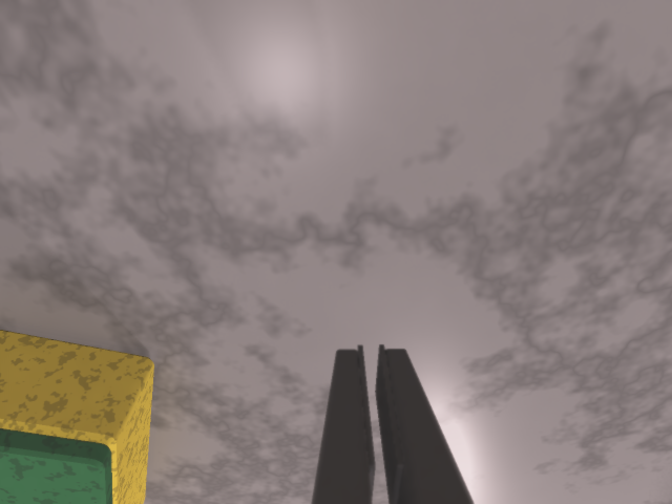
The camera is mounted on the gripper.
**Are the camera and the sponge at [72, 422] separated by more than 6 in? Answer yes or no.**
no

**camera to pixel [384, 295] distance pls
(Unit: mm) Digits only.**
123

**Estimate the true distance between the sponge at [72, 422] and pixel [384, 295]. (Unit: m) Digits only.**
0.097

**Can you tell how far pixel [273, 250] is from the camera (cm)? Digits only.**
11.3

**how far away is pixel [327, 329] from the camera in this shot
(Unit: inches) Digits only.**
5.1

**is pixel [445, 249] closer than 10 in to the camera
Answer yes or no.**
yes

